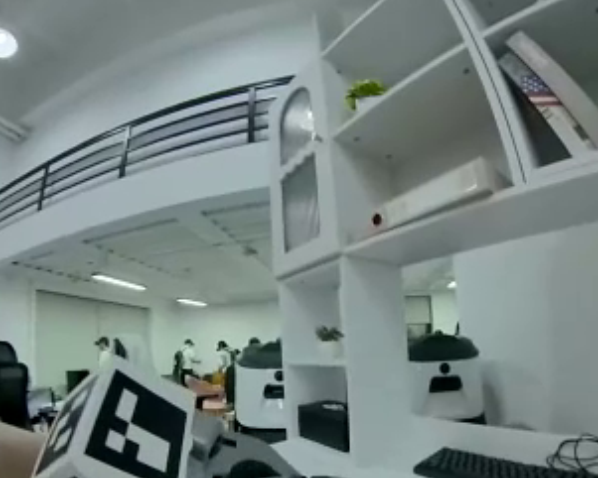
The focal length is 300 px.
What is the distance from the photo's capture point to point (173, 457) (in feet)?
0.409

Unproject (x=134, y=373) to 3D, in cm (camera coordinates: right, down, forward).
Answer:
(-9.2, 6.9, 14.3)

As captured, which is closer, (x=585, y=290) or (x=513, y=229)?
(x=513, y=229)

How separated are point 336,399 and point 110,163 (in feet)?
11.549

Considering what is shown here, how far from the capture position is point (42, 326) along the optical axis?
401.2 cm

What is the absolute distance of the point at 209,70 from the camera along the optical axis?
135.59 inches

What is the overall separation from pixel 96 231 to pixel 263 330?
2842 mm

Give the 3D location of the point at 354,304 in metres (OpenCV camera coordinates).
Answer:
(0.122, 0.140, 0.640)

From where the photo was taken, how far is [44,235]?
3.001 meters

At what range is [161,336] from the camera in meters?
4.603

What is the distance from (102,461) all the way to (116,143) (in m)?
3.885

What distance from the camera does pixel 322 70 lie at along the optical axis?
0.859 meters

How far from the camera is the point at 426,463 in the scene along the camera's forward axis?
0.471m

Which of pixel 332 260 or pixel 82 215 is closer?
pixel 332 260

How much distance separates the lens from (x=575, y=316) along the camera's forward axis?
2.414 ft

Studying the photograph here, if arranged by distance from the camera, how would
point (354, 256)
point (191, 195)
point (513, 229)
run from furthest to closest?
1. point (191, 195)
2. point (354, 256)
3. point (513, 229)

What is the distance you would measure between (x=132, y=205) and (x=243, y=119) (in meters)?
1.324

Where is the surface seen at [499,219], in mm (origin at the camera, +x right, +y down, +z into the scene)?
(360, -54, 496)

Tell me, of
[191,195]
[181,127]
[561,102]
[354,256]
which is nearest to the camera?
[561,102]

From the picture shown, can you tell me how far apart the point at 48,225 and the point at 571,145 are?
4.191 metres

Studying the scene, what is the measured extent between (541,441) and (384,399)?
0.362 m

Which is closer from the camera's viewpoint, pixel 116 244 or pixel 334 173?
pixel 334 173

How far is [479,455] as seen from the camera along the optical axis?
45.6cm
